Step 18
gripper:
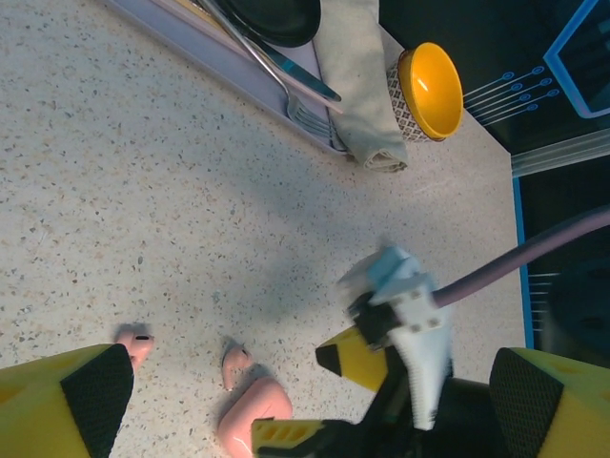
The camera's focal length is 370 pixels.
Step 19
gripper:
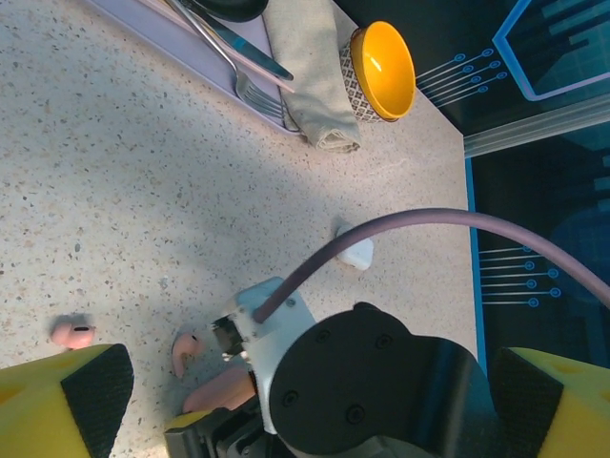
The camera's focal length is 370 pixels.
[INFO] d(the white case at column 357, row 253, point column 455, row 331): 0.334 m
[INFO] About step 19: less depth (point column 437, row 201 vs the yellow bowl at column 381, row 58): the yellow bowl at column 381, row 58
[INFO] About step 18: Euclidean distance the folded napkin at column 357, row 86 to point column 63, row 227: 0.329 m
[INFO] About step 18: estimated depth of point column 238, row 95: 0.337 m
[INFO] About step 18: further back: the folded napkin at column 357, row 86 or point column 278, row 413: the folded napkin at column 357, row 86
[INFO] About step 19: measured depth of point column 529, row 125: 0.776 m
